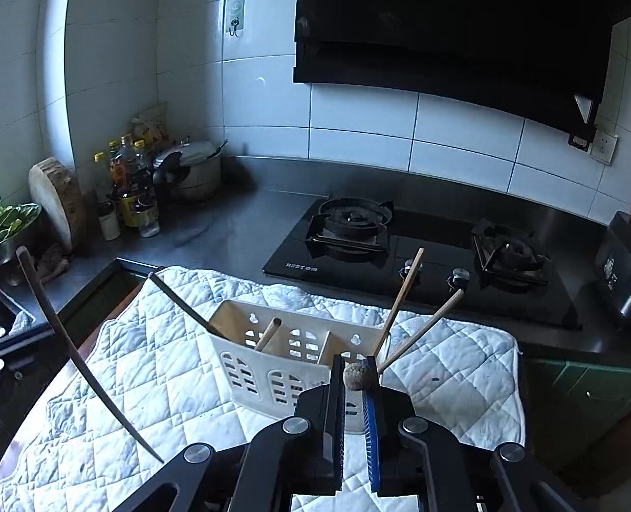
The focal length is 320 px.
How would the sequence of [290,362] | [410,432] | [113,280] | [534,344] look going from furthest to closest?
[113,280]
[534,344]
[290,362]
[410,432]

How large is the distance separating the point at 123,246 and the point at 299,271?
54.6 centimetres

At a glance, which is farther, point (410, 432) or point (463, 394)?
point (463, 394)

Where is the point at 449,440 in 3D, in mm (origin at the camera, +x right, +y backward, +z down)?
(33, -65, 47)

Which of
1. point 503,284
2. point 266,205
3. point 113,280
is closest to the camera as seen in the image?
point 503,284

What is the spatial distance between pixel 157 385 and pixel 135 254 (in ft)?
1.571

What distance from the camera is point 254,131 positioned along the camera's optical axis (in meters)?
1.027

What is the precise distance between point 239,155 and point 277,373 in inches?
37.29

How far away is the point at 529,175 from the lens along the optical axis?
79.9 centimetres

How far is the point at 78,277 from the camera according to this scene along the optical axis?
680 millimetres

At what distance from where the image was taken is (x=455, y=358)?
0.446 metres

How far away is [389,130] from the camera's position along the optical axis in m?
0.893

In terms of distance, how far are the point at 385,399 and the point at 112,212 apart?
3.205 feet

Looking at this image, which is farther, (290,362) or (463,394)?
(463,394)

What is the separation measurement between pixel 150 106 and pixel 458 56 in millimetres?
1084

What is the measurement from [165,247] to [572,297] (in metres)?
1.077

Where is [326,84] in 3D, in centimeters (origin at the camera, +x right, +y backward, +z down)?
(2.1, -87.4, -53.3)

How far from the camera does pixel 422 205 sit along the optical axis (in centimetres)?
95.2

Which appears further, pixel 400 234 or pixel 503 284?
pixel 400 234

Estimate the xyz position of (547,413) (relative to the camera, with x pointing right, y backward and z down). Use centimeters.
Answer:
(58.7, -56.7, 39.4)

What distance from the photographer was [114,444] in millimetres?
314

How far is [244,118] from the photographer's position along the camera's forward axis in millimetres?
1011

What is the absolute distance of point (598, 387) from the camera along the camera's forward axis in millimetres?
477
